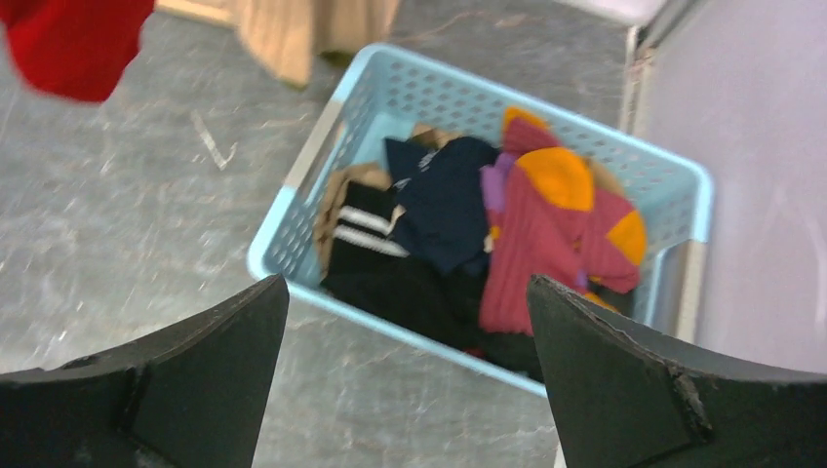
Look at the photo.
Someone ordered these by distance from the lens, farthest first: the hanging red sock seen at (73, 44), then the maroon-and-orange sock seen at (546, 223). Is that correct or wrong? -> wrong
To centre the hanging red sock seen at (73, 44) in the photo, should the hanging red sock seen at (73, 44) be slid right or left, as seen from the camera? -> right
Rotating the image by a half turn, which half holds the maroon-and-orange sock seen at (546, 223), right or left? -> left
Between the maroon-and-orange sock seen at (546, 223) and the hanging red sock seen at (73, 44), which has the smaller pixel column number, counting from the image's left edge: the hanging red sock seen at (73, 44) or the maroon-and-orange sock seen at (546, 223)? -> the hanging red sock
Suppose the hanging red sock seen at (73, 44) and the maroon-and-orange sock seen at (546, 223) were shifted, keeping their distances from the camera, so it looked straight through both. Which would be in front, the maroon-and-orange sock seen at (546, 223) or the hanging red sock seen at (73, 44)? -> the hanging red sock
